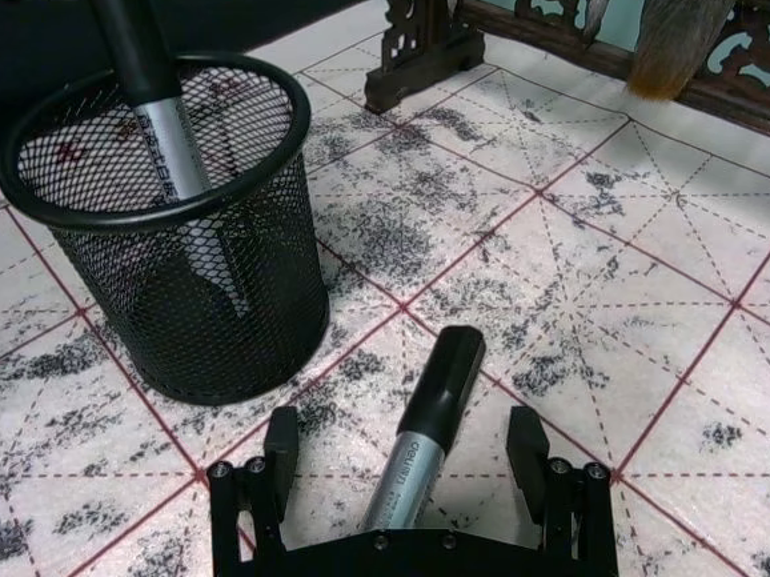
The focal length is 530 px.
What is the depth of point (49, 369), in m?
0.208
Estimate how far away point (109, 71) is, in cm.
17.7
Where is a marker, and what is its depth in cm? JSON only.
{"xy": [430, 420], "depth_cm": 17.3}
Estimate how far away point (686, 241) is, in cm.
24.6
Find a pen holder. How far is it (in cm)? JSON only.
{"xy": [76, 164], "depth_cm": 17.7}
